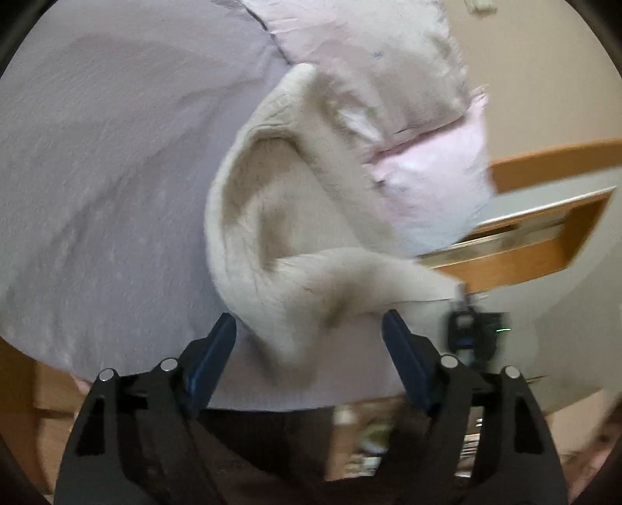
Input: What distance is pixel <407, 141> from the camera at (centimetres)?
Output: around 49.3 centimetres
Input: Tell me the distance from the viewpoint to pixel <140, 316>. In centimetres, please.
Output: around 10.5 centimetres
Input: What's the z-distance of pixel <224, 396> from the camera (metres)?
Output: around 0.136 metres
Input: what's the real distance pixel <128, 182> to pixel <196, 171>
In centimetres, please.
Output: around 5.8 centimetres
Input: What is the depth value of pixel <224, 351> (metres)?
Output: around 0.095 metres
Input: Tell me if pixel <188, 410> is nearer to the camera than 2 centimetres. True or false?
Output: false
